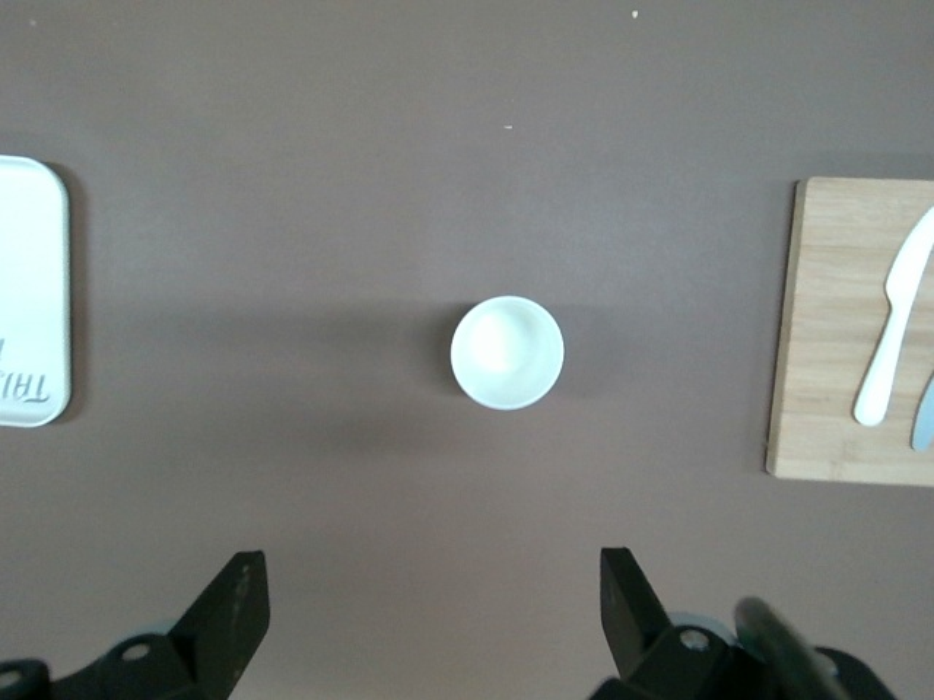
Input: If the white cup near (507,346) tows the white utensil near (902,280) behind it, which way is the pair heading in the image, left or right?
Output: Left.
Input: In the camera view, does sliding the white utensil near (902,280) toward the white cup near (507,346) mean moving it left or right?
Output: Left.
